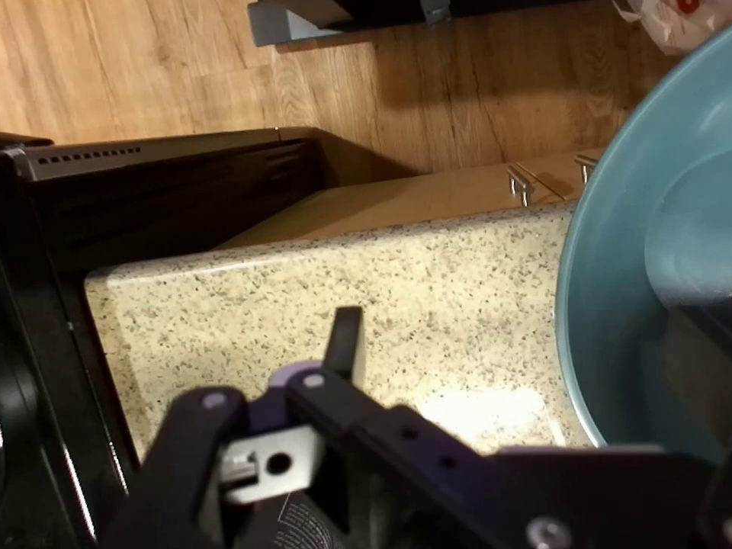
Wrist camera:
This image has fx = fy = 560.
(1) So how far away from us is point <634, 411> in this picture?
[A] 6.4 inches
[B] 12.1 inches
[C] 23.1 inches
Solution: [B]
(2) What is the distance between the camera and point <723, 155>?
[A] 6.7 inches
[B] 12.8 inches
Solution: [B]
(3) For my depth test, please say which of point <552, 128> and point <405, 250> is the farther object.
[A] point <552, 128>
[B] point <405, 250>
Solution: [A]
